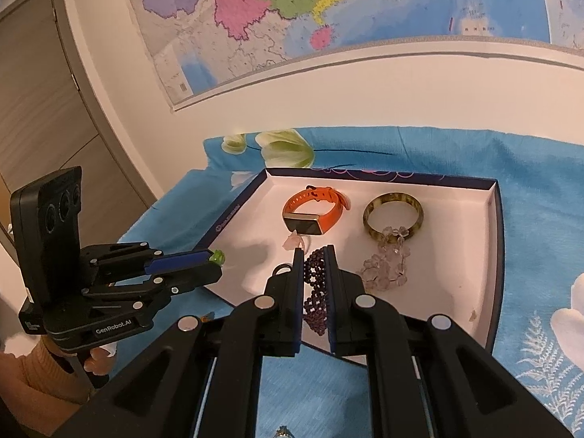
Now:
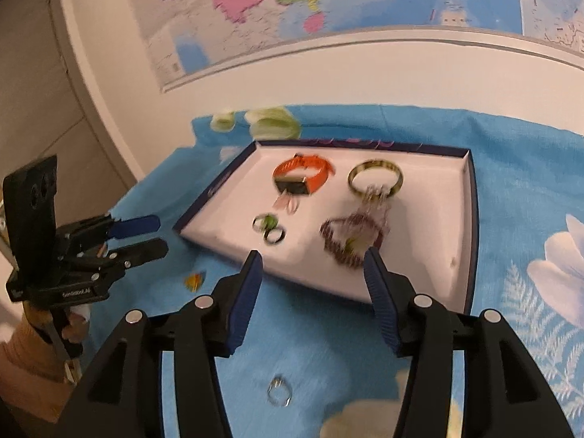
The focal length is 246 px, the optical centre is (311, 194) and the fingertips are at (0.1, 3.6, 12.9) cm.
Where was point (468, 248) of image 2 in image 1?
[490, 300]
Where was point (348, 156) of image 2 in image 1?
[363, 189]
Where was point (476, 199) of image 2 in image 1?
[502, 238]
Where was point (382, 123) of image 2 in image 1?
[400, 148]
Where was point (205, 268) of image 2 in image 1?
[213, 310]
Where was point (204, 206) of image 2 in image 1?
[213, 243]
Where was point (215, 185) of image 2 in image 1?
[224, 220]
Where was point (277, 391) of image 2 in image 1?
out of view
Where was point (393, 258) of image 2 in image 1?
[406, 308]
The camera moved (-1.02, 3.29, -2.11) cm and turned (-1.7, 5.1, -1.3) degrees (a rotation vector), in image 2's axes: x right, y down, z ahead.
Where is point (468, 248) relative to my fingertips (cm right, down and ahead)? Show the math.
Same point in image 1: (490, 300)
Lens distortion: too large to triangulate
Depth by eye ≈ 16.7 cm
Right of the camera ≈ 12.7 cm
Down from the camera ≈ 4.3 cm
Offset = (right, down, depth) - fingertips = (12.7, 4.3, 16.7) - (0.1, 3.6, 12.9) = (12.6, 0.7, 3.8) cm
Would the fingertips close on that exact spot? no
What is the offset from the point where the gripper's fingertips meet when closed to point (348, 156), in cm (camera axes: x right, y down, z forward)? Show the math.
Same point in image 1: (363, 189)
Lens distortion: small
Corrected for the turn = (363, 189) rotated by (1.7, -5.1, 1.3) degrees = (341, 183)
Shift in y = 183 - 156 = 27 px
Pixels from centre = 183 - 194 = -11 px
Depth = (focal length × move down - pixels from centre × move ahead) / shift = (246 × 3.29 - (-11) × (-2.11)) / 27 = (809.34 - 23.21) / 27 = 786.13 / 27 = 29.1 cm
Right of the camera = (x - centre x) × depth / focal length = (348 - 311) × 29.1 / 246 = 4.4 cm
Down from the camera = (y - centre y) × depth / focal length = (156 - 194) × 29.1 / 246 = -4.5 cm
Offset = (right, down, depth) - fingertips = (4.4, -4.5, 29.1) - (0.1, 3.6, 12.9) = (4.3, -8.1, 16.2) cm
Would the fingertips close on that exact spot? no
